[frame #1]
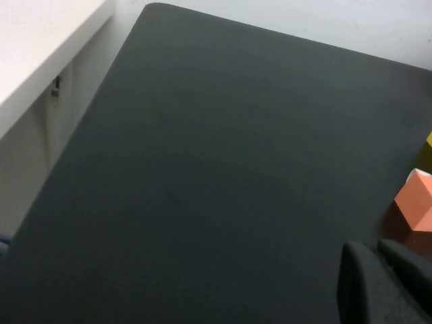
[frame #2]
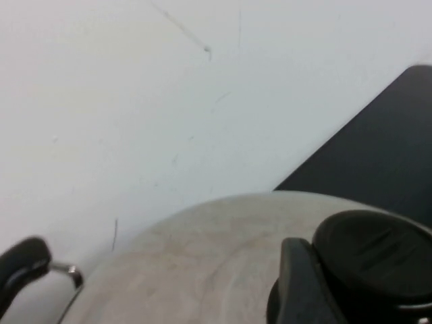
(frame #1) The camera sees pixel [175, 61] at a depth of nineteen inches.
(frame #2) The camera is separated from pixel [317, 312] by three inches.
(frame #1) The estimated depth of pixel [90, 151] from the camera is thirteen inches.
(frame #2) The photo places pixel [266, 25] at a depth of eleven inches.
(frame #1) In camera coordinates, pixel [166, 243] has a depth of eleven inches.
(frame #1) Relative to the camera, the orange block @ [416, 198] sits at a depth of thirteen inches.
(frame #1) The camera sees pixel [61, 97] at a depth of twenty-five inches.
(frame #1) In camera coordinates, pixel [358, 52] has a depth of twenty-five inches.
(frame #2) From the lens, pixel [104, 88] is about nine inches away.
